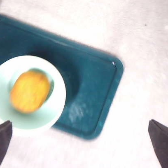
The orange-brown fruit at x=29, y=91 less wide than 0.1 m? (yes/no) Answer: Yes
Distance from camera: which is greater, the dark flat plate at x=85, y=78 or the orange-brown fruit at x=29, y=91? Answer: Of the dark flat plate at x=85, y=78 and the orange-brown fruit at x=29, y=91, the more distant from the viewpoint is the dark flat plate.
